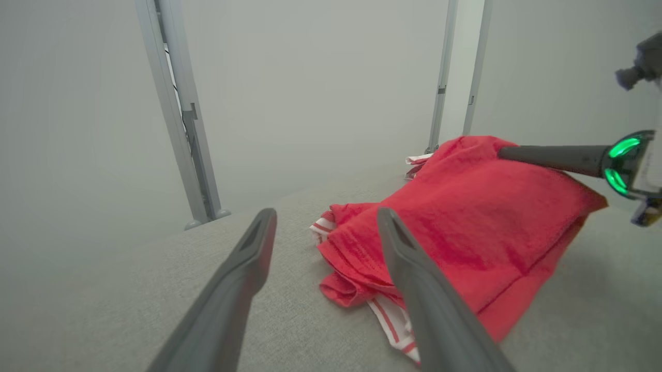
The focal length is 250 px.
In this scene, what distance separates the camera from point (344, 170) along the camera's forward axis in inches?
33.96

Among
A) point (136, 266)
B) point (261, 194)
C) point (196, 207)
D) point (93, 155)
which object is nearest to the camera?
point (136, 266)

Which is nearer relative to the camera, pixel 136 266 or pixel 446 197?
pixel 446 197

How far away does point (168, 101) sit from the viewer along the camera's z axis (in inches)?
19.68

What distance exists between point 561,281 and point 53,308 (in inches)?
18.79

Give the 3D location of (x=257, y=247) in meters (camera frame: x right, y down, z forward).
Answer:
(-0.022, 0.015, 0.075)

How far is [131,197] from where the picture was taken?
49.8 cm

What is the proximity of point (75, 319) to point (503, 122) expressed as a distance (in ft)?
4.020

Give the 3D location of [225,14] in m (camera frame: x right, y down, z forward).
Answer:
(-0.221, -0.385, 0.516)

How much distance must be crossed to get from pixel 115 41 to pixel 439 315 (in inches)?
24.20

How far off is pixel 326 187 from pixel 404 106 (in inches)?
26.94

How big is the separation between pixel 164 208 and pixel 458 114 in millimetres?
1133

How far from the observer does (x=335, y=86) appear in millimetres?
743

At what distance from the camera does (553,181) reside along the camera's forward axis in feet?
0.726

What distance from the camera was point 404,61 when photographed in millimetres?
890

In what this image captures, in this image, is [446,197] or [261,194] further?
[261,194]

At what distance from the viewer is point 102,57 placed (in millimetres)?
412

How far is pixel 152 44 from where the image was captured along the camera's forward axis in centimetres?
45.4

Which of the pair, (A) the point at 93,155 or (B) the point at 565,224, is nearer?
(B) the point at 565,224

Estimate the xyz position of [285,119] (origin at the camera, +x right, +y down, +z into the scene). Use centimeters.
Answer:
(-12.3, -21.0, 67.3)

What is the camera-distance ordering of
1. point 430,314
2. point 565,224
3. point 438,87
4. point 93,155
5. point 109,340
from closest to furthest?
point 430,314, point 109,340, point 565,224, point 93,155, point 438,87

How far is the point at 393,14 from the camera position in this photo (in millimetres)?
795

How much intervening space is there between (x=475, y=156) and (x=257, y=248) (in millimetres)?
244
